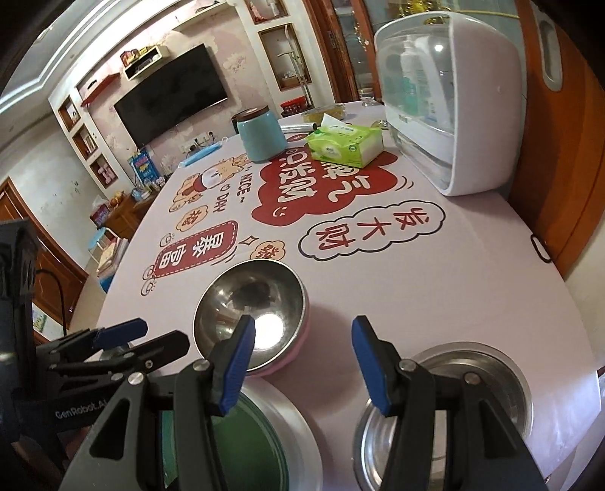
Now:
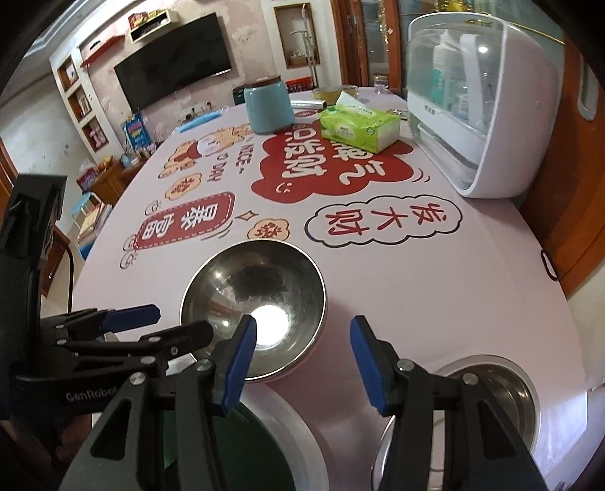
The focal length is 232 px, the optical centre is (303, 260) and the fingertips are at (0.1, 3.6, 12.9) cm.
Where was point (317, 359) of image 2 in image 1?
[311, 357]
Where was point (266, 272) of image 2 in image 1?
[260, 286]
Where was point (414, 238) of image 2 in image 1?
[397, 243]
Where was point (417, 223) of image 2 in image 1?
[400, 229]
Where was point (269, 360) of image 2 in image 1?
[265, 357]
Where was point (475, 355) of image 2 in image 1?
[451, 343]
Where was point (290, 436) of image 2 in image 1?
[286, 424]
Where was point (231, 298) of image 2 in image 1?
[234, 310]
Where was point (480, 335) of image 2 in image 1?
[467, 325]
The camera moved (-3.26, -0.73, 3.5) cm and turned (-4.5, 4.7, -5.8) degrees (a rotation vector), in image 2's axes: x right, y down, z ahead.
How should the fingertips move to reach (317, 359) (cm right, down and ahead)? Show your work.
Match in image 1: (311, 357)
Lens distortion: small
Without the rotation = (311, 357) rotated by (4.5, -4.7, 5.8) degrees = (283, 336)
Parallax in x = 283 - 317 = -34 px
Pixels from centre = 283 - 303 = -20 px
Depth = (focal length * move right - pixels from centre * move ahead) / parallax = (232 * (-3.26) - (-20) * 3.5) / (-34) = (-756.32 - (-70)) / (-34) = -686.32 / (-34) = 20.2 cm
Right of the camera ~ 1.3 cm
Down from the camera ~ 9.2 cm
From the fingertips = (right, down, depth) - fingertips = (1.3, 9.2, 20.2) - (0.1, 3.6, 12.9) = (1.2, 5.6, 7.3) cm
Is that point where the fingertips would close? no
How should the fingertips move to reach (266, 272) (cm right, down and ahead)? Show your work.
Match in image 1: (260, 286)
Lens distortion: small
Without the rotation = (260, 286) rotated by (4.5, -4.7, 5.8) degrees = (239, 263)
Parallax in x = 239 - 266 = -27 px
Pixels from centre = 239 - 303 = -64 px
Depth = (focal length * move right - pixels from centre * move ahead) / parallax = (232 * (-3.26) - (-64) * 3.5) / (-27) = (-756.32 - (-224)) / (-27) = -532.32 / (-27) = 19.7 cm
Right of the camera = (x - centre x) * depth / focal length = (266 - 303) * 19.7 / 232 = -3.1 cm
Down from the camera = (y - centre y) * depth / focal length = (272 - 260) * 19.7 / 232 = 1.0 cm
From the fingertips = (right, down, depth) - fingertips = (-3.1, 1.0, 19.7) - (0.1, 3.6, 12.9) = (-3.2, -2.6, 6.8) cm
Is that point where the fingertips would close? no
